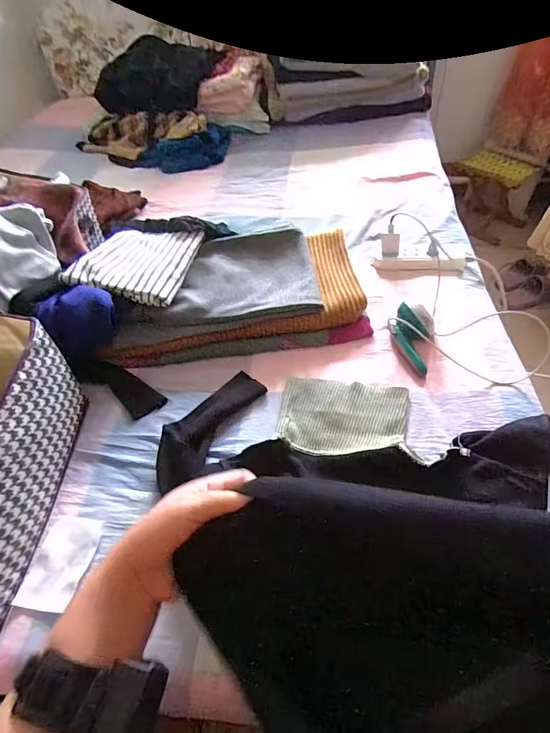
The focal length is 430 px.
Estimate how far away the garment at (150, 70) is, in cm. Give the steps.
Opposite edges: (99, 75), (211, 75)
Real size ≈ 34.4 cm
Apparent size = 211 − 99 = 112 px
Distance from the camera = focal length × real size ÷ apparent size = 430 × 34.4 ÷ 112 = 132.1 cm
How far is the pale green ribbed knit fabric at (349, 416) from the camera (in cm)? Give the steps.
Opposite edges: (285, 441), (440, 455)
Real size ≈ 23.8 cm
Apparent size = √((440 − 285)² + (455 − 441)²) = 156 px
Distance from the camera = focal length × real size ÷ apparent size = 430 × 23.8 ÷ 156 = 65.6 cm
